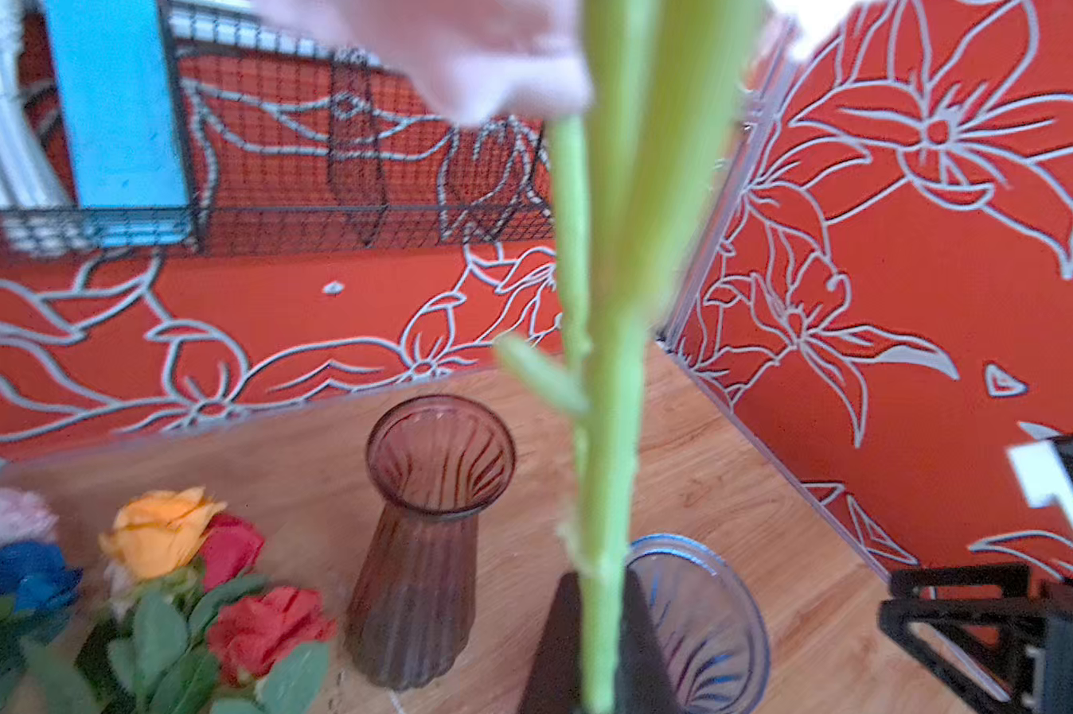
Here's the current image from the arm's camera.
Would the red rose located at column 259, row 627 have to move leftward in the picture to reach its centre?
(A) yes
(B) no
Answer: B
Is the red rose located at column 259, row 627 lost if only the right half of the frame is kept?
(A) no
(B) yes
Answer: B
